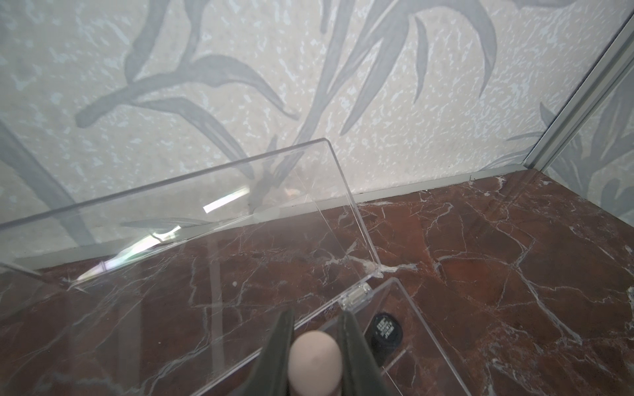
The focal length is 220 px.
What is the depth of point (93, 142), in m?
0.221
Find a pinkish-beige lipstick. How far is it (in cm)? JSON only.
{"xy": [315, 360], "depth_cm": 6.8}
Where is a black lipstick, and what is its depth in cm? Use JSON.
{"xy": [387, 330], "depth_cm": 14.0}
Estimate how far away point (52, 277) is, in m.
0.228
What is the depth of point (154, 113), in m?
0.224
